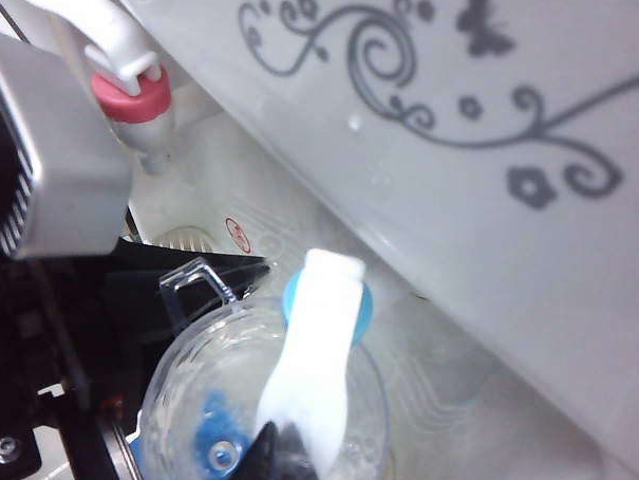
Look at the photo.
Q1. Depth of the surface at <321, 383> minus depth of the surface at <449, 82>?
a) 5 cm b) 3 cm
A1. a

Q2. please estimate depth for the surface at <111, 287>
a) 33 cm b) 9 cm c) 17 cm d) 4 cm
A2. c

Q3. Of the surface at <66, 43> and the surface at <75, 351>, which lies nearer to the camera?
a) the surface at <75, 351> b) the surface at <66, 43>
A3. a

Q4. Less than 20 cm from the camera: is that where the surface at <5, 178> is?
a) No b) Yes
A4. b

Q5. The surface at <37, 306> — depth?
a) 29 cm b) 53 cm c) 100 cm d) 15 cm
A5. d

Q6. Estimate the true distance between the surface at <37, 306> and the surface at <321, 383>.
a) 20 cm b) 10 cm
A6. b

